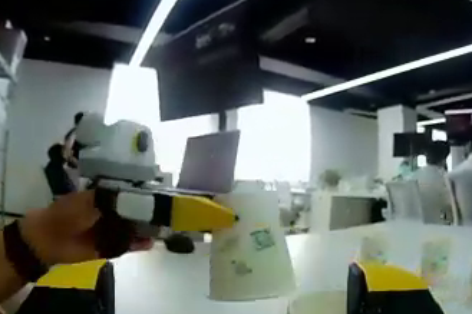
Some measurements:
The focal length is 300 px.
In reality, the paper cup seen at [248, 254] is 5.6cm wide.
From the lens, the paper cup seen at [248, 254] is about 21.1cm away.
